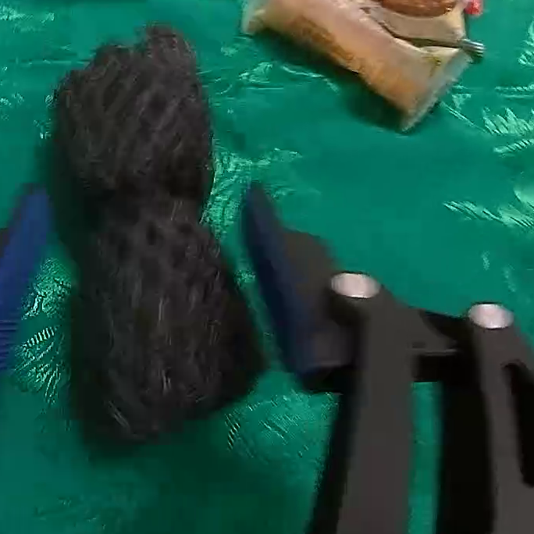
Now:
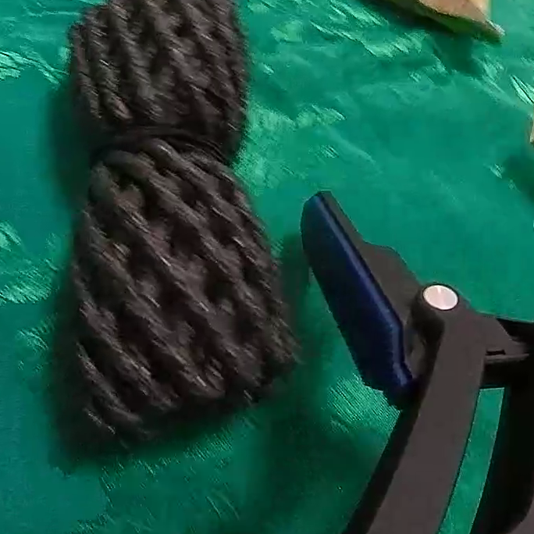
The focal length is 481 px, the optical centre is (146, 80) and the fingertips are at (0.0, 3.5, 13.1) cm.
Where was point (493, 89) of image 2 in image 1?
[460, 121]
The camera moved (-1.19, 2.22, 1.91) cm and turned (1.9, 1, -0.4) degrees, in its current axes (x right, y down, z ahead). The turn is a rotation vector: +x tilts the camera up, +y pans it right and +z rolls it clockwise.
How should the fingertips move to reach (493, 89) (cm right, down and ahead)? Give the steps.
In image 1: (460, 121)
Lens distortion: too large to triangulate
Depth by eye ≈ 17.7 cm
Right of the camera ≈ 15.8 cm
Down from the camera ≈ 0.4 cm
Offset = (right, down, depth) - fingertips = (15.8, 0.4, 17.7) - (0.0, 3.5, 13.1) = (15.8, -3.1, 4.6) cm
Would closing now pinch that exact spot? no
